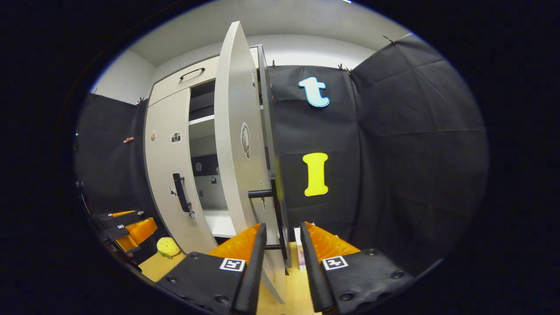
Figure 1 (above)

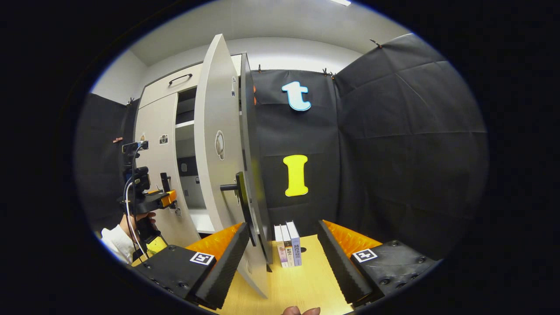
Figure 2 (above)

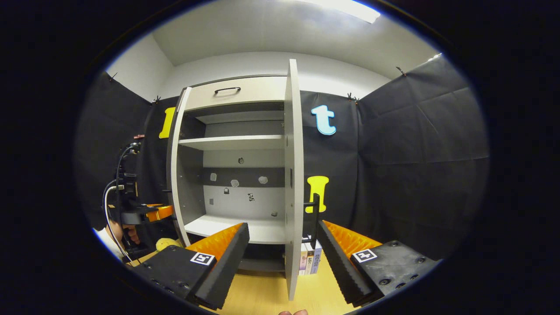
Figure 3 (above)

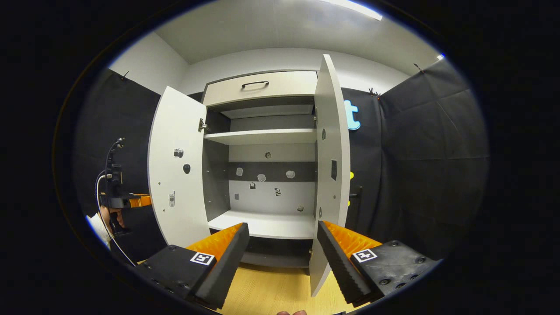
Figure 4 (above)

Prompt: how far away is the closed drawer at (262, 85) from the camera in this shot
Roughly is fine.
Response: 444 mm

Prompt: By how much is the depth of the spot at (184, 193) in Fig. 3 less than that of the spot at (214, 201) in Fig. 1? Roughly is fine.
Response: 134 mm

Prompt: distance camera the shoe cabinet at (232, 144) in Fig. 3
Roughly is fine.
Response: 519 mm

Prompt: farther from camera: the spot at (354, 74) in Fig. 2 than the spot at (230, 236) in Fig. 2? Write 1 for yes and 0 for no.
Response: 1

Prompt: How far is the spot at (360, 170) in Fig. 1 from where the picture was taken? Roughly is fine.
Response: 766 mm

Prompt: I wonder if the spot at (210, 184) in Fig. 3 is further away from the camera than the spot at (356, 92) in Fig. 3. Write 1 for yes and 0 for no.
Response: 0

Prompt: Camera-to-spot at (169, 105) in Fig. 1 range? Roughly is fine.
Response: 309 mm

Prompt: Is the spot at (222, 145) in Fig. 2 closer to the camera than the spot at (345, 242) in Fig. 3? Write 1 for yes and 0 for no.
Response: 0

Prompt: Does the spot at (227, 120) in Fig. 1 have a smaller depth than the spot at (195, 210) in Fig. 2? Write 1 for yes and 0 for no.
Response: 1

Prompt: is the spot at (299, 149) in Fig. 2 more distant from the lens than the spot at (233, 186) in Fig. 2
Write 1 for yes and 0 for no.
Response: 1

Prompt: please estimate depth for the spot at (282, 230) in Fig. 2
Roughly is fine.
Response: 481 mm

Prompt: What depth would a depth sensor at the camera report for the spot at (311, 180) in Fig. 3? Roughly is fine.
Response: 840 mm

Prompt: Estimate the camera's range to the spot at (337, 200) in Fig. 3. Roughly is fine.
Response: 837 mm

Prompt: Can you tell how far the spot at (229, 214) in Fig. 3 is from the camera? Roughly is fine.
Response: 660 mm

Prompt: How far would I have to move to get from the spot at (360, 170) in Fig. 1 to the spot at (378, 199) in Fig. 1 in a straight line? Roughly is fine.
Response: 245 mm

